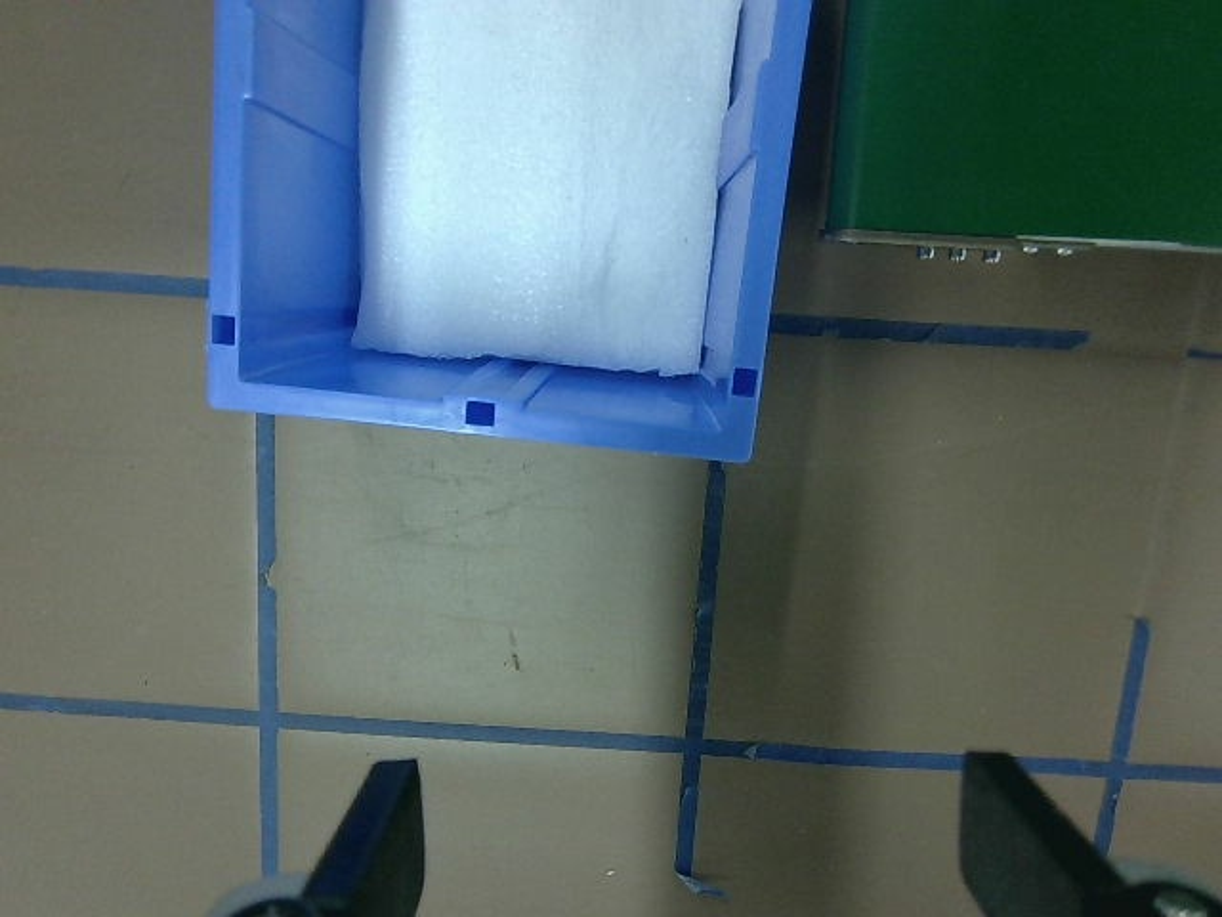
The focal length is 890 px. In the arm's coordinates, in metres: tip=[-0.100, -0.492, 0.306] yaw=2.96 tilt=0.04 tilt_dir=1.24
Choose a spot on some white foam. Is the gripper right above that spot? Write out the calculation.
White foam: pixel (541, 134)
Going straight down, the gripper lands at: (647, 483)
Gap right in the picture ≈ -0.045 m
Gap up in the picture ≈ 0.170 m
Picture right, in the arm's axes = (cos(yaw), sin(yaw)) = (cos(2.96), sin(2.96)) = (-0.984, 0.181)
Picture up, in the arm's axes = (-sin(yaw), cos(yaw)) = (-0.181, -0.984)
Move = gap right × picture right + gap up × picture up = -0.045 × (-0.984, 0.181) + 0.170 × (-0.181, -0.984) = (0.014, -0.175) m
Goal = tip + move = (-0.100, -0.492) + (0.014, -0.175) = (-0.086, -0.667) m
Distance to move = √(0.014² + (-0.175)²) = 0.176 m
Lined up (within 0.02 m)? 0.176 ≥ 0.02, so no
